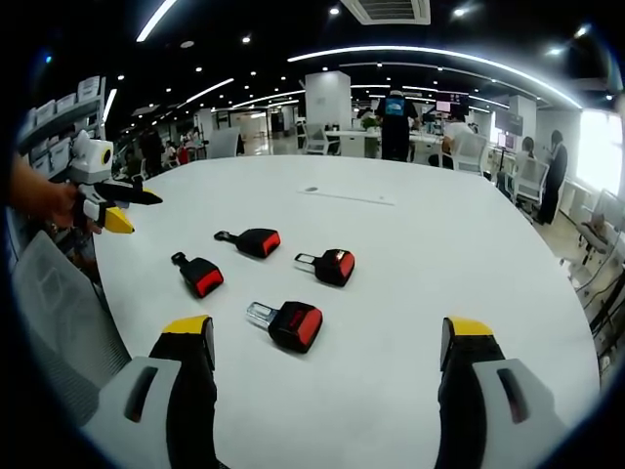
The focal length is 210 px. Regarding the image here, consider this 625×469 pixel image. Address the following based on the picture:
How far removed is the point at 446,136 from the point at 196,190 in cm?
291.5

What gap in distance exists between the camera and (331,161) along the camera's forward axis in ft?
3.577

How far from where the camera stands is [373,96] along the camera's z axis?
17.548 feet

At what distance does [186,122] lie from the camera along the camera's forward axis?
5.262m

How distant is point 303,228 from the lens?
0.446 metres

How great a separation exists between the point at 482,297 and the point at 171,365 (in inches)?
14.50

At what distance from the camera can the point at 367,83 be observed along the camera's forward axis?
5.068 m

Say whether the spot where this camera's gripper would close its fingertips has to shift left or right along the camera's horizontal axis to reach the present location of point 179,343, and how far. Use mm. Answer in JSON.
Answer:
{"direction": "left", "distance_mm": 92}

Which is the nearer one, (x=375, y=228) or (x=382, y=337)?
(x=382, y=337)

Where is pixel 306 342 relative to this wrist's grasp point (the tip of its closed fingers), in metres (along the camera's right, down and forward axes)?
(-0.017, 0.055, 0.066)

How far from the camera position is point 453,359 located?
8.4 centimetres

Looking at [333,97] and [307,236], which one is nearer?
[307,236]

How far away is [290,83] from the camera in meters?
5.175

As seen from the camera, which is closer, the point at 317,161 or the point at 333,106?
the point at 317,161

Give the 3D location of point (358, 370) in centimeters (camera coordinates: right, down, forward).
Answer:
(4.1, 14.4, 17.4)

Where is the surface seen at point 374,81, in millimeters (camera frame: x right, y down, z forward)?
(1684, -4506, 4942)

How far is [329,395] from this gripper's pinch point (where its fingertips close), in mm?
100

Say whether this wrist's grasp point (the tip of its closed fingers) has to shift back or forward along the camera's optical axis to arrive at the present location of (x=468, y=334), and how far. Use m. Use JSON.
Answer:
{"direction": "back", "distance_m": 0.029}

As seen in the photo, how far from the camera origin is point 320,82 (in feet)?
14.117

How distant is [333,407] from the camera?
139mm

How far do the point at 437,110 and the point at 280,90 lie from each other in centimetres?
479.1

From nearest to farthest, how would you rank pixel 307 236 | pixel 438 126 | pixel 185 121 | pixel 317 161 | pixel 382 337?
pixel 382 337
pixel 307 236
pixel 317 161
pixel 438 126
pixel 185 121

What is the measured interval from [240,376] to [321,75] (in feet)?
18.920

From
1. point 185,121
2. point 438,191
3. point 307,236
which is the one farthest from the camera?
point 185,121

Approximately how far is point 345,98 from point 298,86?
177.4 centimetres

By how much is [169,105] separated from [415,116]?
707.6 centimetres

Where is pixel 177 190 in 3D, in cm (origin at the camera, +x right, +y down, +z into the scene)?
(-70.5, -19.9, 84.3)
